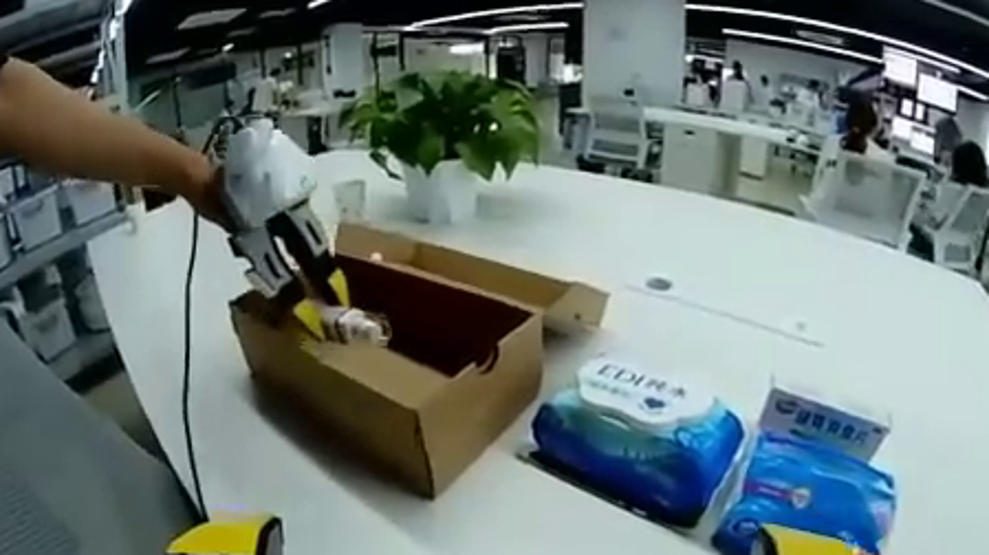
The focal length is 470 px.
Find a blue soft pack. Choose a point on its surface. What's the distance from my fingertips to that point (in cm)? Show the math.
Where the fingertips would meet: at (556, 502), depth ≈ 12.8 cm
Blue soft pack: at (653, 441), depth ≈ 30.2 cm
Ahead = object depth - fingertip depth = 30.2 - 12.8 = 17.4 cm
Right of the fingertips ≈ 8.1 cm
Down from the fingertips ≈ 3.3 cm
Straight-line distance = sqrt(ahead^2 + right^2 + down^2) = sqrt(17.4^2 + 8.1^2 + 3.3^2) = 19.5 cm
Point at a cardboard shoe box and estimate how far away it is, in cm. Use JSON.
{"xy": [417, 406], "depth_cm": 28.6}
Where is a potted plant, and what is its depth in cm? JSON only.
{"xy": [452, 126], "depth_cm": 76.6}
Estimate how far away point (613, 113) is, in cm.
326.9
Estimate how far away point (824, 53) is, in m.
4.565
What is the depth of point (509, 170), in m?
0.883
